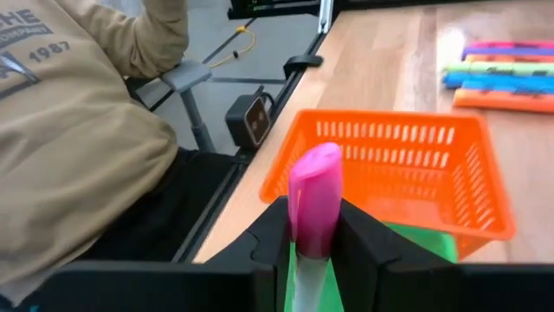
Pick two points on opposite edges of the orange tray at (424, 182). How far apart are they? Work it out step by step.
Physical size ≈ 15.5 cm
Opposite edges: (287, 135), (506, 198)
Size in the image = √((506 − 287)² + (198 − 135)²) = 228 px
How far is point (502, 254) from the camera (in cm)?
19.4
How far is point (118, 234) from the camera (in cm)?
44.5
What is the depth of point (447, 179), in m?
0.240
